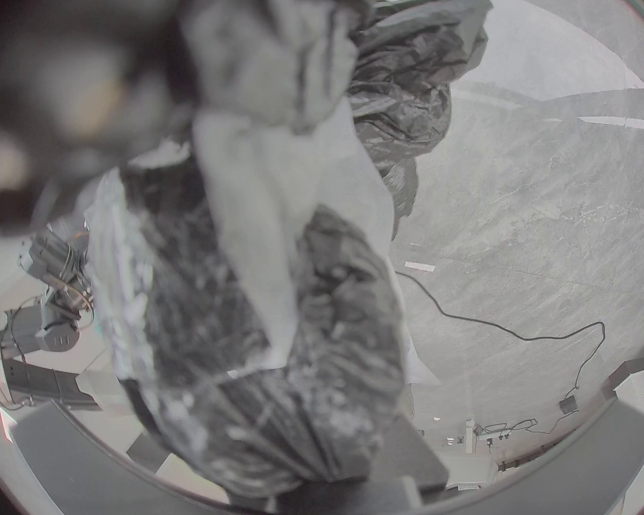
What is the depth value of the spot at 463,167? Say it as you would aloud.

Thirty-three centimetres

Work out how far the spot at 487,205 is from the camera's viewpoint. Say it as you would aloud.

Thirty-five centimetres

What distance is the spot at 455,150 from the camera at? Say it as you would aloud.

Thirty-two centimetres

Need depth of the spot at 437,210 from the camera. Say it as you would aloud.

Forty centimetres

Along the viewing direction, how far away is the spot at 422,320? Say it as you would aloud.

Fifty-six centimetres

